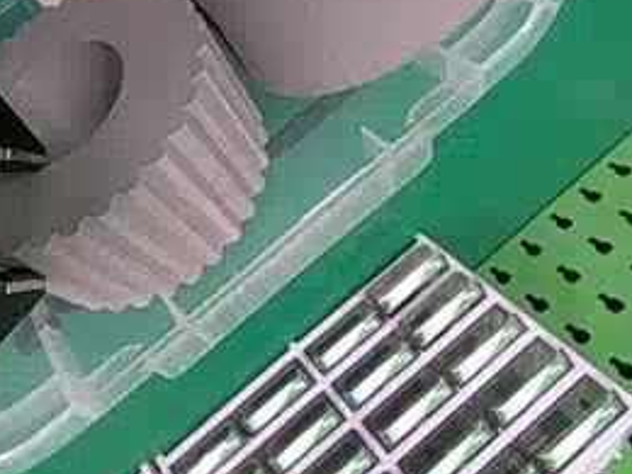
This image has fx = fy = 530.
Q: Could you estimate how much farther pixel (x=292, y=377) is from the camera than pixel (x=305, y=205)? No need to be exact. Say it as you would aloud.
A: Twenty-nine centimetres
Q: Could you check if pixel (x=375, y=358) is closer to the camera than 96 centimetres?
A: Yes
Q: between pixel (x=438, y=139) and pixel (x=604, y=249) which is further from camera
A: Pixel (x=604, y=249)
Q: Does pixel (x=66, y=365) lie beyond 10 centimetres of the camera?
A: Yes
